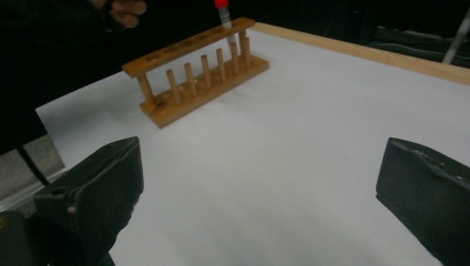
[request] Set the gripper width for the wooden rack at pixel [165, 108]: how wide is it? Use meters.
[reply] Around 0.104 m
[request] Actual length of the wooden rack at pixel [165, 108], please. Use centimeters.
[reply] Around 20.1 cm
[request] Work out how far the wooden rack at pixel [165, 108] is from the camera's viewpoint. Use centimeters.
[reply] Around 37.9 cm
